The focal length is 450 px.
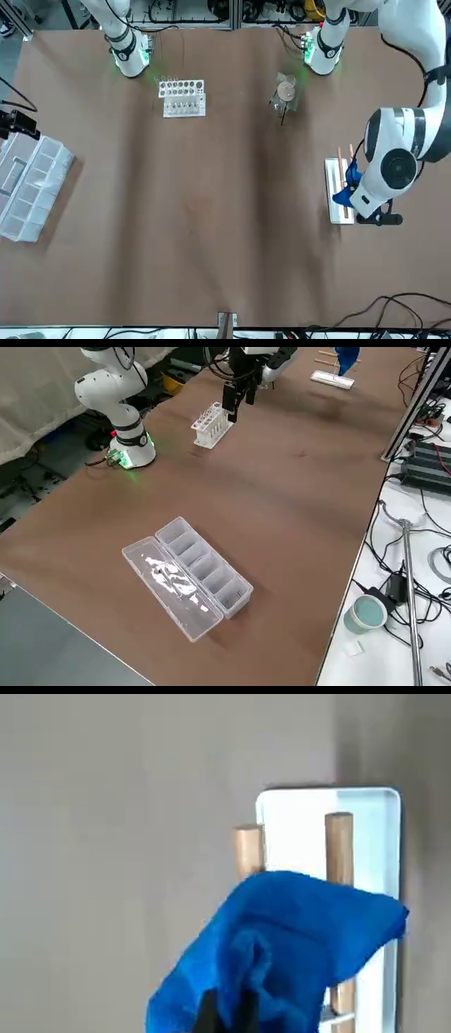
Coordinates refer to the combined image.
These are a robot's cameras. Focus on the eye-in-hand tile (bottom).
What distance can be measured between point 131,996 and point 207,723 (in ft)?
0.923

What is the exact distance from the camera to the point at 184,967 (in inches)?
6.58

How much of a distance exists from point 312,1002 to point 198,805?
0.747 feet

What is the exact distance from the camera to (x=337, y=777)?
12.37 inches

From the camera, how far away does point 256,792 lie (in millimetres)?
342

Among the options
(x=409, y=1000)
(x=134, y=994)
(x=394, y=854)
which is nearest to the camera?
(x=394, y=854)

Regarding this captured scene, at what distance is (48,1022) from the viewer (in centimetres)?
52.5

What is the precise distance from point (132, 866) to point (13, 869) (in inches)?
5.71

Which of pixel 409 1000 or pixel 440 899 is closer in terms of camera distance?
pixel 440 899

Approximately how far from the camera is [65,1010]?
0.507 m

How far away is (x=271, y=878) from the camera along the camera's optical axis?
0.189m

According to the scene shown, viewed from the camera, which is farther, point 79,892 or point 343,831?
point 79,892

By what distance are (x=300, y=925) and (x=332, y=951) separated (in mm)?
17

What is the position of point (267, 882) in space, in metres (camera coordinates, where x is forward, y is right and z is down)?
(0.187, 0.018, 0.008)

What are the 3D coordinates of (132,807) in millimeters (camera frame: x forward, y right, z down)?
(390, -79, -48)

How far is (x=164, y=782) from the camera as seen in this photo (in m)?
0.370

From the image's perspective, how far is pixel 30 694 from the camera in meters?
0.395
